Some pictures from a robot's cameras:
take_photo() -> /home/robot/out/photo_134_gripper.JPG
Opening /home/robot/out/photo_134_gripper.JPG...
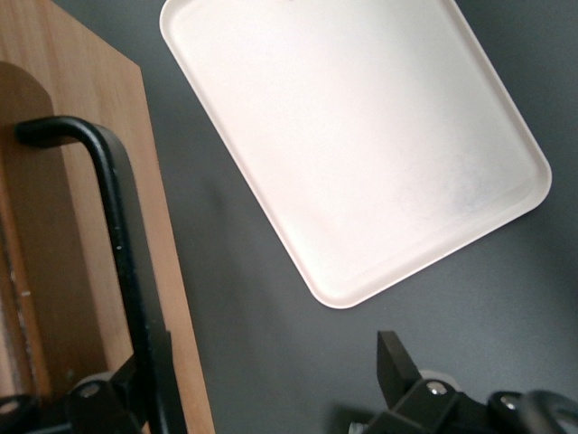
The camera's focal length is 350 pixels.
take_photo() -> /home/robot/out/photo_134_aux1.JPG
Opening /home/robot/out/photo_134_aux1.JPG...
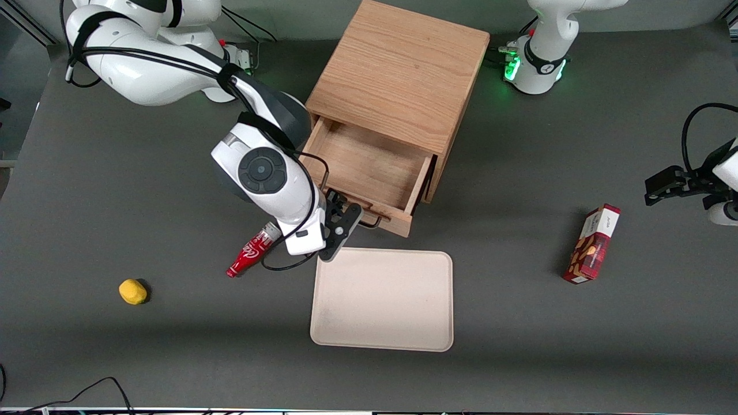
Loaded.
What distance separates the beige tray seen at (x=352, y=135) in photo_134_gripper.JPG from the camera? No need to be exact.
36 centimetres
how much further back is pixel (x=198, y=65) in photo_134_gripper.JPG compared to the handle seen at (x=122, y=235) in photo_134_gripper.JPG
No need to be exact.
26 centimetres
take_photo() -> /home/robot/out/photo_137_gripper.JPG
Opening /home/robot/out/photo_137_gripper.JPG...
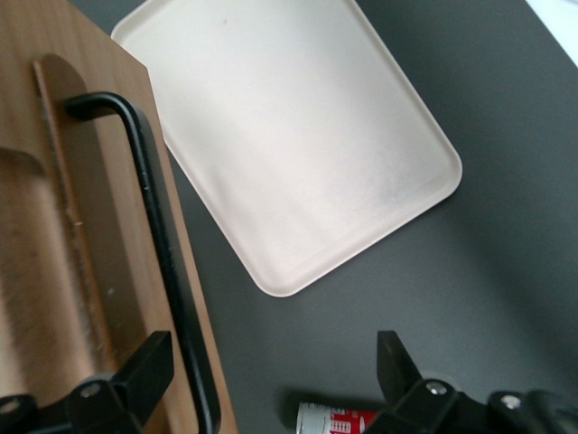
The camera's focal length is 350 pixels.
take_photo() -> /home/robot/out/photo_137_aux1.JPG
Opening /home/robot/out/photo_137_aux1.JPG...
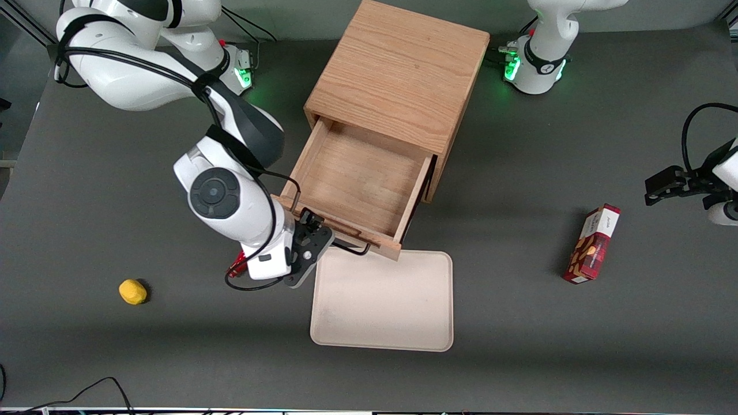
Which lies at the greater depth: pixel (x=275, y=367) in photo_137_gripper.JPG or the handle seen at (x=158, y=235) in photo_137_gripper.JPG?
pixel (x=275, y=367) in photo_137_gripper.JPG
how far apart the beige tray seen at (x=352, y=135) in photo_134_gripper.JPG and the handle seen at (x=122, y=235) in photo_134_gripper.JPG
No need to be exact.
29 centimetres
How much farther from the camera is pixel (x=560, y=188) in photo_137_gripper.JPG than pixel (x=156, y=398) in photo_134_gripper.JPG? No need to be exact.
26 centimetres
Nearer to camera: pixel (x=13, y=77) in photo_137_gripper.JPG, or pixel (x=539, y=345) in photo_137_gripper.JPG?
pixel (x=13, y=77) in photo_137_gripper.JPG
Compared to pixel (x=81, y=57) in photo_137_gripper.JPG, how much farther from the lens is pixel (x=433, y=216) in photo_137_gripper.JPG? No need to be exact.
22 centimetres
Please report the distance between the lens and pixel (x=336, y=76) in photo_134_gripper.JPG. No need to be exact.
36 centimetres
